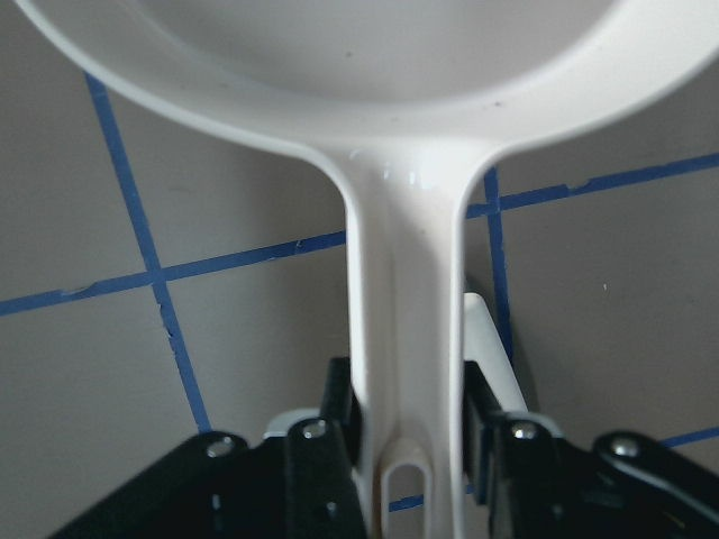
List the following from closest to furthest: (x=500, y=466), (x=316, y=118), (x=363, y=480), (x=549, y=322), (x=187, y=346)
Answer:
(x=500, y=466)
(x=363, y=480)
(x=316, y=118)
(x=187, y=346)
(x=549, y=322)

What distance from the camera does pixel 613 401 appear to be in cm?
40.5

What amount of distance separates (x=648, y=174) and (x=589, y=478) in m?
0.332

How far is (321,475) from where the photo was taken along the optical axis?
92mm

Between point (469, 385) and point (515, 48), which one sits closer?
point (469, 385)

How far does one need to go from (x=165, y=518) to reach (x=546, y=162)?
0.336 meters

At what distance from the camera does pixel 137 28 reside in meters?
0.163

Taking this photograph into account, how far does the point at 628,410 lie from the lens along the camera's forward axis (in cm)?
40.8

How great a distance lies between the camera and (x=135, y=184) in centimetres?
32.6

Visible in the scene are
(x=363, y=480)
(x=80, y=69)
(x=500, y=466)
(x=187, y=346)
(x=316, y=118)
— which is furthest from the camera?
(x=187, y=346)

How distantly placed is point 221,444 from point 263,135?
0.086 metres

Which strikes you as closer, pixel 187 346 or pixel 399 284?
pixel 399 284

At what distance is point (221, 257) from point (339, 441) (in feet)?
0.845

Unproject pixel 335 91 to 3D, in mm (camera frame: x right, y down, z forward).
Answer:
(-10, -63, 185)

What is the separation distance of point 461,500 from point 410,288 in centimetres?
5.6

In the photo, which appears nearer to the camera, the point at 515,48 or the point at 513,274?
the point at 515,48

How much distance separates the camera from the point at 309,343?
366mm

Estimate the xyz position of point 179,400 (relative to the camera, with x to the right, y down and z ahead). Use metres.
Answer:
(-0.130, 0.092, 0.363)

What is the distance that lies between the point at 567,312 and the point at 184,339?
0.275 metres

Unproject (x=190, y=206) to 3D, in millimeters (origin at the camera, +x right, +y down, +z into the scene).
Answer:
(-112, -40, 335)

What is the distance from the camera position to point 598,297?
385 millimetres

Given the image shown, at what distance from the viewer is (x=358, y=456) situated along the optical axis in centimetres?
13.2

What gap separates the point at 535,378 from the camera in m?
0.393
